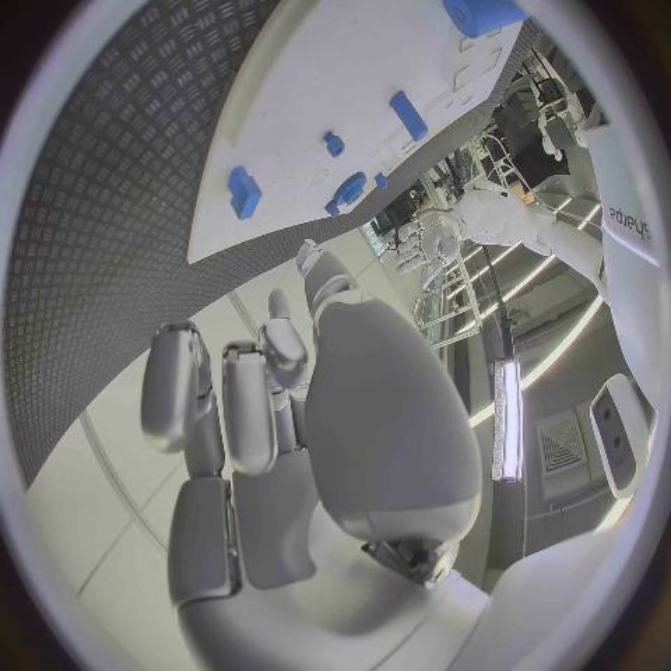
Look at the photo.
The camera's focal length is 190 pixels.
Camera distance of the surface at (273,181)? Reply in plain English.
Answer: The distance between the camera and the surface at (273,181) comes out to 13.8cm.
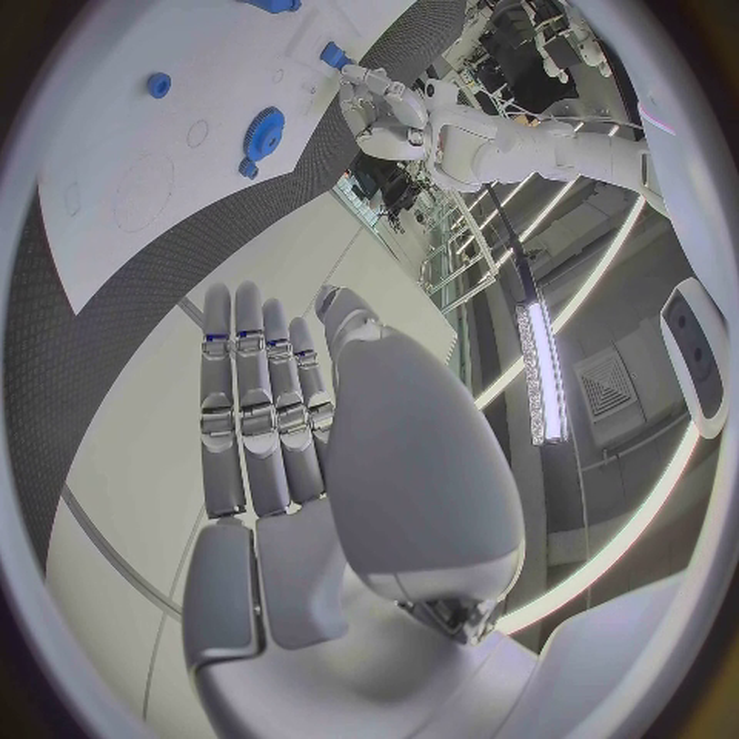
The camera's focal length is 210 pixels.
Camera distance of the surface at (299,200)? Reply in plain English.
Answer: The distance between the camera and the surface at (299,200) comes out to 45.5cm.
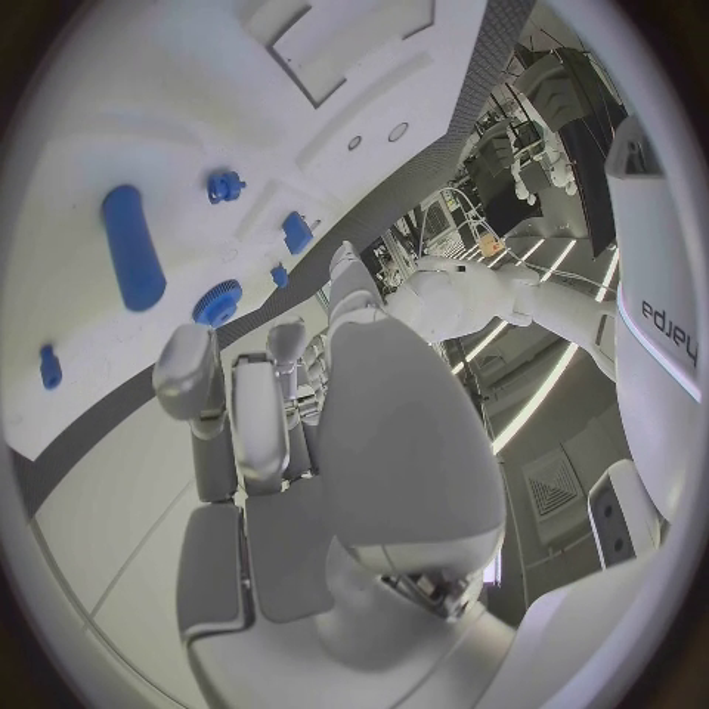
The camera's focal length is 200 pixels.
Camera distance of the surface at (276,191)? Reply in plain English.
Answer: The distance between the camera and the surface at (276,191) comes out to 12.9cm.
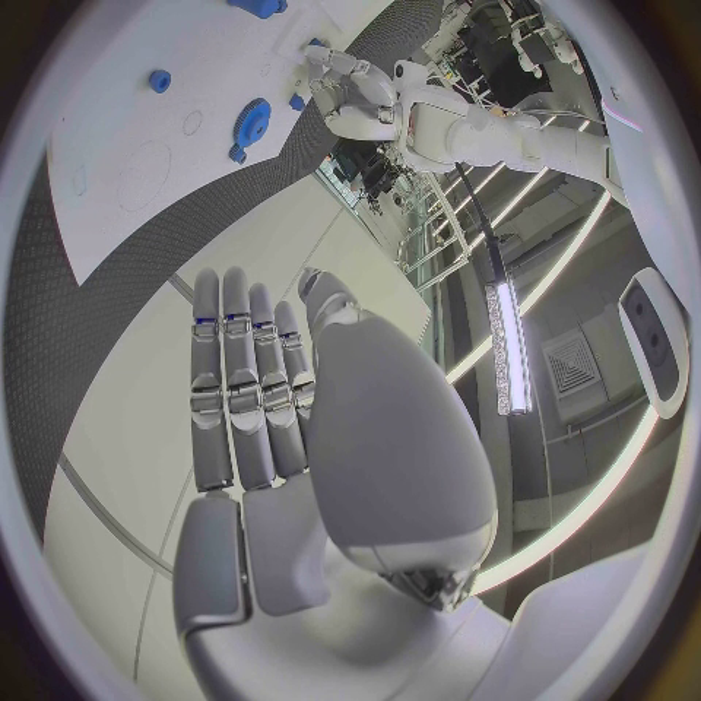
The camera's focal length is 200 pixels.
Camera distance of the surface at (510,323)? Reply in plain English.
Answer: The distance between the camera and the surface at (510,323) comes out to 52.1cm.
